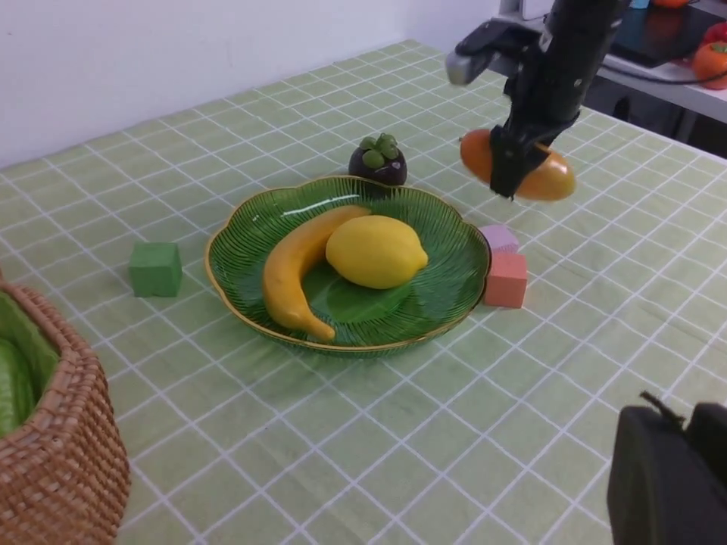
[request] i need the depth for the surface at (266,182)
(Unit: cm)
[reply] 73.1 centimeters.
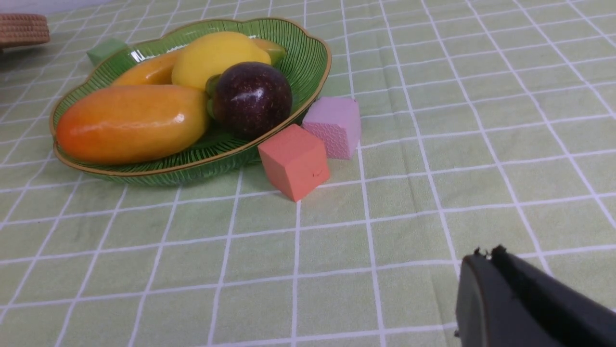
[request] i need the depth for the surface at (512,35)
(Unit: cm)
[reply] 42.8 centimeters.
